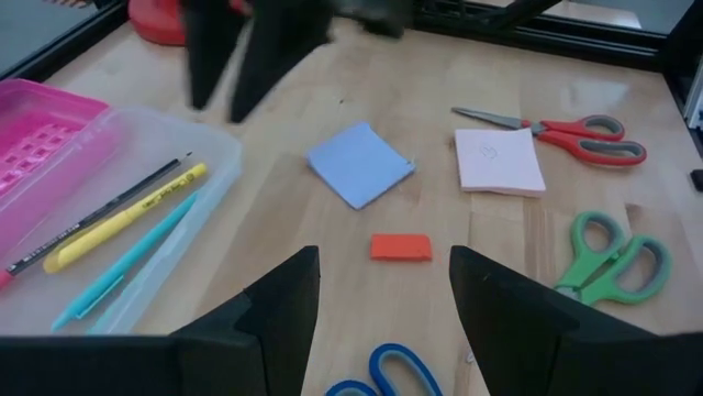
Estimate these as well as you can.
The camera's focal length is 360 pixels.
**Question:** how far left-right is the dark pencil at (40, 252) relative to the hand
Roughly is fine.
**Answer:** Seen from the wrist camera, the dark pencil at (40, 252) is offset from the fingertips by 24 cm left.

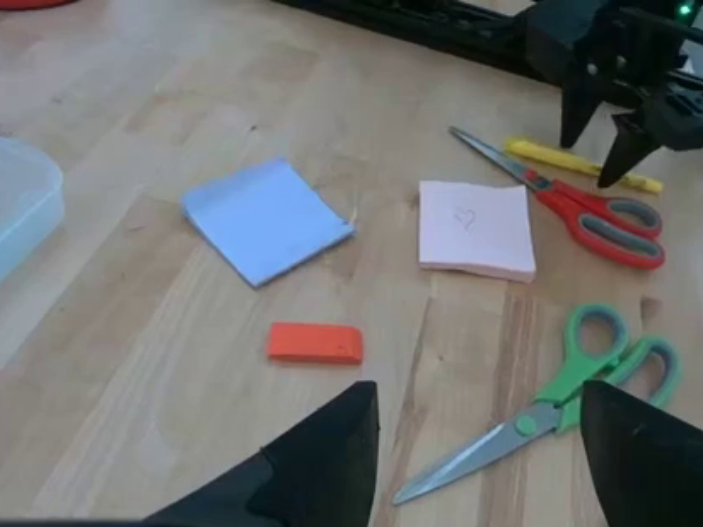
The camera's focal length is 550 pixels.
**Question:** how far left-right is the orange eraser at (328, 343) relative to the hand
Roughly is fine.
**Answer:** Seen from the wrist camera, the orange eraser at (328, 343) is offset from the fingertips by 7 cm left.

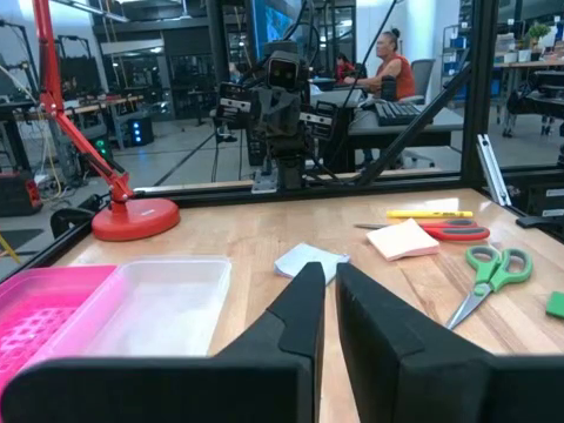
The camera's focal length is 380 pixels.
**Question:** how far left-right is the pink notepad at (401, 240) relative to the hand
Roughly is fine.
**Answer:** Seen from the wrist camera, the pink notepad at (401, 240) is offset from the fingertips by 14 cm right.

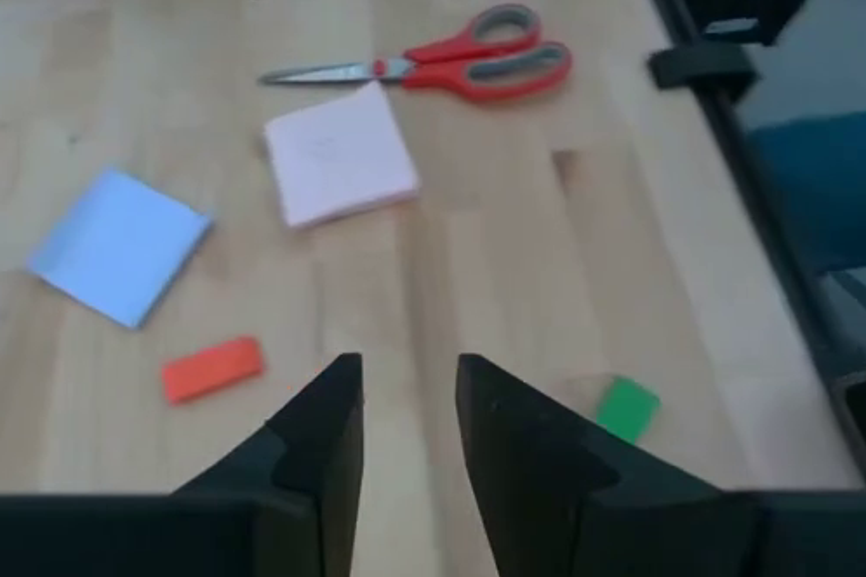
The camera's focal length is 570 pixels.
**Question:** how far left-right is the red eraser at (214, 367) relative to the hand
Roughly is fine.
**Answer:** Seen from the wrist camera, the red eraser at (214, 367) is offset from the fingertips by 8 cm left.

